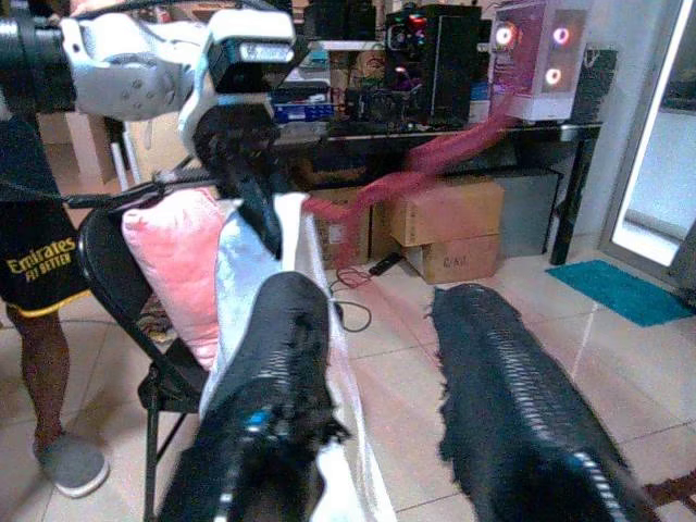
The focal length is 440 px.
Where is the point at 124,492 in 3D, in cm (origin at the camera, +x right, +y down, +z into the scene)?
(-52.1, 55.0, 101.2)

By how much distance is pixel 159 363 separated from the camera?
824 mm

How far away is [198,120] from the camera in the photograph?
280 millimetres

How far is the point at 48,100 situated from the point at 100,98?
0.030 metres

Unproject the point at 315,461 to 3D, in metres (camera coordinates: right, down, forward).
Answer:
(-0.005, 0.030, 0.064)

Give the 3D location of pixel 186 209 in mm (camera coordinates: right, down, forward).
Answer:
(-320, -91, 862)

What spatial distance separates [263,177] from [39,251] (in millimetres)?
850

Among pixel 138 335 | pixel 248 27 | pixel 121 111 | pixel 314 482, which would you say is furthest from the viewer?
pixel 138 335

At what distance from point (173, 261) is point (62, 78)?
0.564 meters

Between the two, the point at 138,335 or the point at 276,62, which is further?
the point at 138,335

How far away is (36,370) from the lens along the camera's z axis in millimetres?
1011

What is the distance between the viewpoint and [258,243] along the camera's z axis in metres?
0.265

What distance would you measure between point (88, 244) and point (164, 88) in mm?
563

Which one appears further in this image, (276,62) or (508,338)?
(276,62)

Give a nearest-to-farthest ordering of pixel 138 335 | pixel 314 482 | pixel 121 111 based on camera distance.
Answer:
pixel 314 482 → pixel 121 111 → pixel 138 335

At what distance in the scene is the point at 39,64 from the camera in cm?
27.1

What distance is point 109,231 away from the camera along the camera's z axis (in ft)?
2.661

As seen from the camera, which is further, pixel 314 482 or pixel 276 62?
pixel 276 62

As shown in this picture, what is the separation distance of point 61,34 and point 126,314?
1.977 ft

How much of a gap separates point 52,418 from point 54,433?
1.69 inches

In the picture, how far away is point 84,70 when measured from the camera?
283mm

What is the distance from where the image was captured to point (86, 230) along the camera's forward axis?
0.768m

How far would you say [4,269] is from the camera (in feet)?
2.869
